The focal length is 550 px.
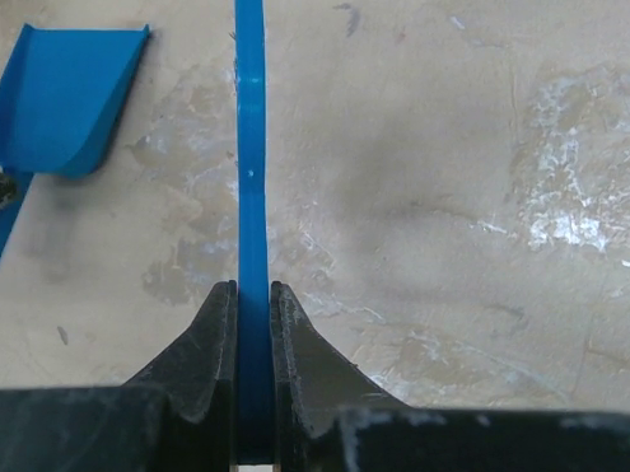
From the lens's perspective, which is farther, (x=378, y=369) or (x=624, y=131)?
(x=378, y=369)

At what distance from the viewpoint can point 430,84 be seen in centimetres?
27.1

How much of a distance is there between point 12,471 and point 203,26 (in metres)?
0.34

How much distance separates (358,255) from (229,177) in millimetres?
89

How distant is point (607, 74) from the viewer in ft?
0.79

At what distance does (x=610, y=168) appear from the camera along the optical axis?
23.8 cm

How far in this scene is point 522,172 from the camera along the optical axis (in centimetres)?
25.1

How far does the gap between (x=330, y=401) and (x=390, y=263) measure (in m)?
0.20

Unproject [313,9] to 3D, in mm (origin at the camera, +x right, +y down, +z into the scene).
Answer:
(-1, -124, 301)

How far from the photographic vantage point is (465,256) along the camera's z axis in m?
0.26

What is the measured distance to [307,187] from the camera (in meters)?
0.29

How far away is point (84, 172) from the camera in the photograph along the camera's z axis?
13.83 inches

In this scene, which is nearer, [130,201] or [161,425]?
[161,425]

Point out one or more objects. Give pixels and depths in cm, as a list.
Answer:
- thin blue plastic brush (251, 132): 14.5 cm

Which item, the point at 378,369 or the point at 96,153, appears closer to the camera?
the point at 378,369

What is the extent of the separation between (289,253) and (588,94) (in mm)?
155

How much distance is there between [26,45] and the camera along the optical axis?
38.6cm

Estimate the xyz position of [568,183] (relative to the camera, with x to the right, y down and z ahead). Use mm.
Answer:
(106, -22, 244)
